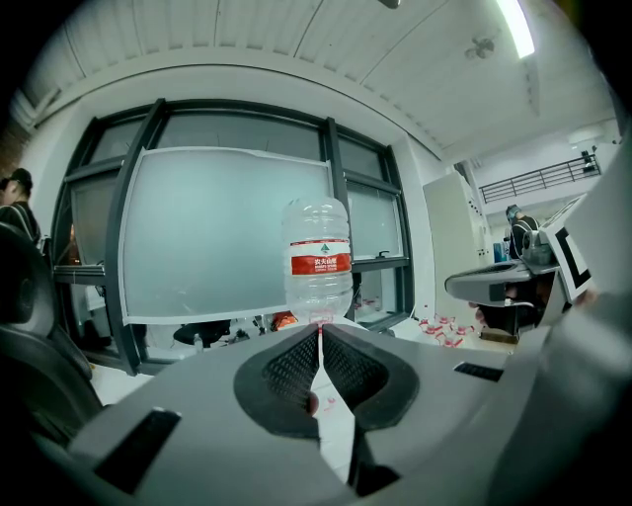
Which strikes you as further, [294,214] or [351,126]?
[351,126]

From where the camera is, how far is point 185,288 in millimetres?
711

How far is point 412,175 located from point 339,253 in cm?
164.3

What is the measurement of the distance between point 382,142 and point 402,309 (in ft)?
6.815

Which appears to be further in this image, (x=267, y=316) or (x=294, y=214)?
(x=267, y=316)

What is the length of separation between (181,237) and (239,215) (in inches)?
15.44

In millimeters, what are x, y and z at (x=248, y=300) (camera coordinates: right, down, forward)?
(-440, 304, 878)

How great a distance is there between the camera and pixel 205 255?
78.3 cm

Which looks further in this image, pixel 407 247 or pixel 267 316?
pixel 407 247

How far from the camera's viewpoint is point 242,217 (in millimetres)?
894

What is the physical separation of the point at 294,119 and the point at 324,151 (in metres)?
0.442

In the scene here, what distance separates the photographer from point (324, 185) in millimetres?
1193

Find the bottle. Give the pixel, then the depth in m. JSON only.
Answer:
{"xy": [316, 262], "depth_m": 0.417}

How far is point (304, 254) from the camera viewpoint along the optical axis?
423mm

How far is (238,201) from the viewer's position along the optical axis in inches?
34.91

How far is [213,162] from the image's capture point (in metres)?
0.814

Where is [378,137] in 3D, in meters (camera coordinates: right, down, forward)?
(0.744, -1.408, 1.477)

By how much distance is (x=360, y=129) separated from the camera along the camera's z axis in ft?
4.495
